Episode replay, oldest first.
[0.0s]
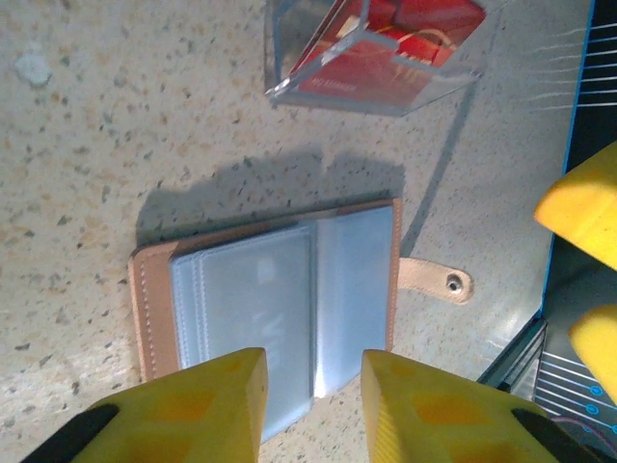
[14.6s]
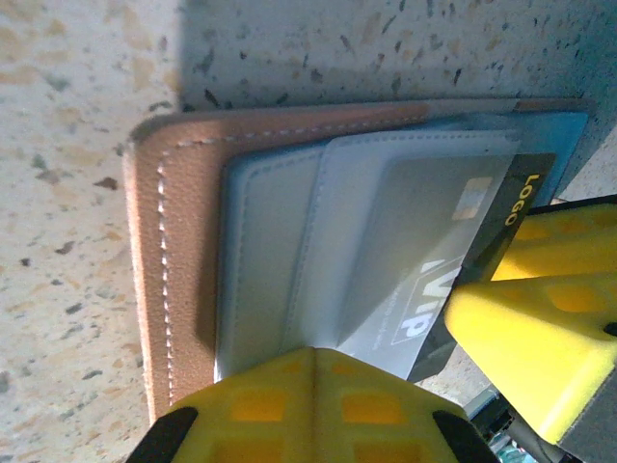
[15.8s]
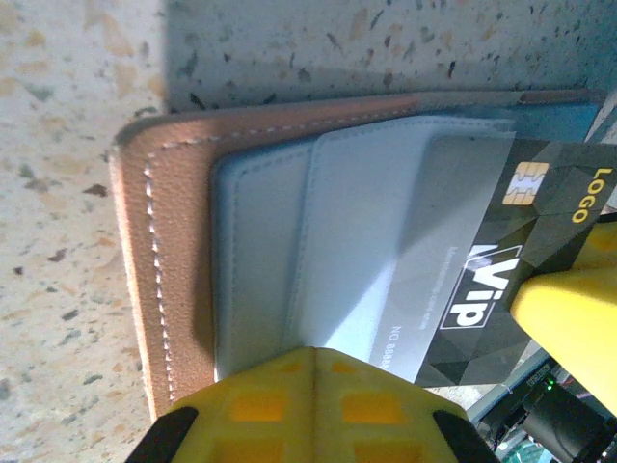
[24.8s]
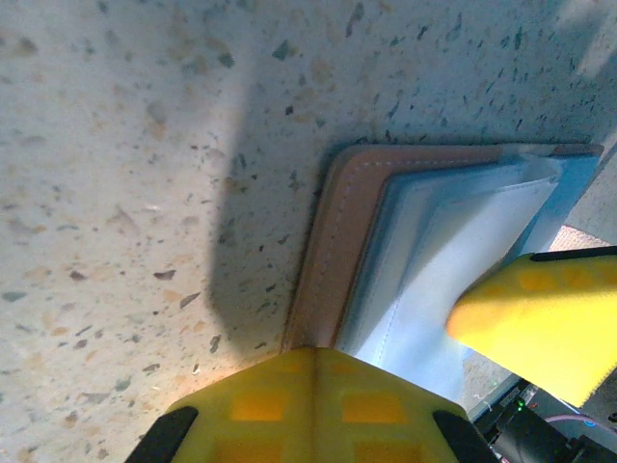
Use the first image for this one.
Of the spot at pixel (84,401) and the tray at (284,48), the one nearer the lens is the spot at pixel (84,401).
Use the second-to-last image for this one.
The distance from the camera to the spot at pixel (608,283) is 9.6cm.
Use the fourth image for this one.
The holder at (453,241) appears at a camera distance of 9.8cm.
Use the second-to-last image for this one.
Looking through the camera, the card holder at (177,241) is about 5.9cm away.
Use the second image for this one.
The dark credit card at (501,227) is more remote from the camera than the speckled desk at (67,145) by 6.5cm.
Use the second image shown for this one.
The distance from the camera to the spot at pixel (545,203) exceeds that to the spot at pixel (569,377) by 5.4cm.
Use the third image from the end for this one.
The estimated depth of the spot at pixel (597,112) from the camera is 15.0cm.
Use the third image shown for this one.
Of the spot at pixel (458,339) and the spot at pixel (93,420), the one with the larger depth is the spot at pixel (458,339).
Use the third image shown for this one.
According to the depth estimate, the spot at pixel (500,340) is 12.2cm from the camera.
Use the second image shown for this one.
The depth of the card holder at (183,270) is 6.2cm.
